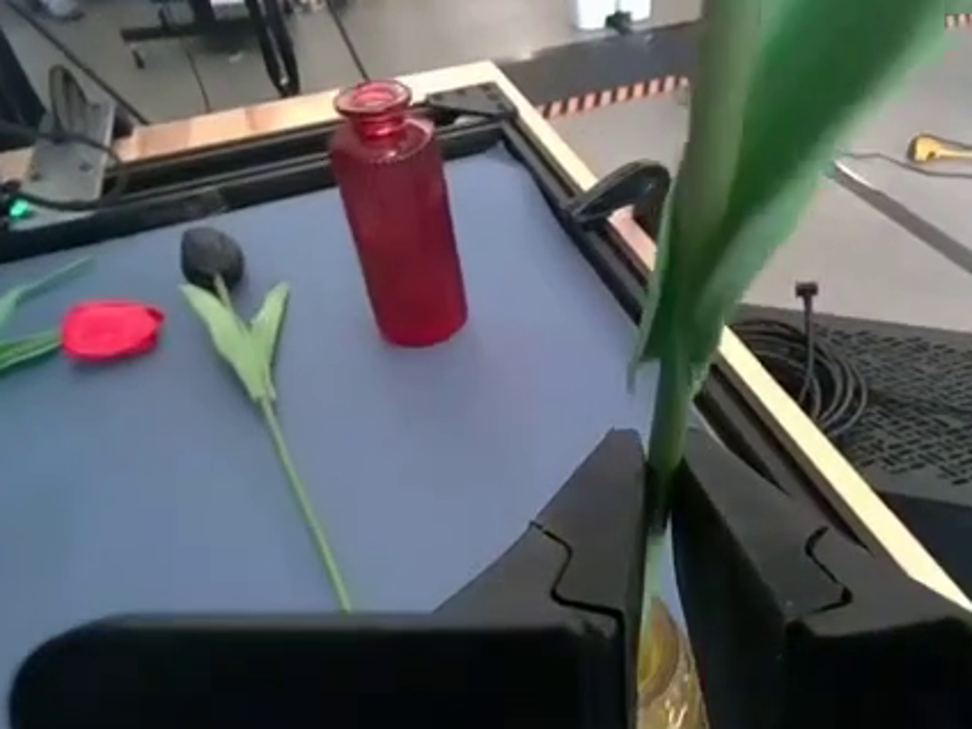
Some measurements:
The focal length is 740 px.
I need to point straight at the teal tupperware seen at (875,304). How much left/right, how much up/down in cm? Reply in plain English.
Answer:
I can't spot any teal tupperware.
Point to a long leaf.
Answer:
(808,60)
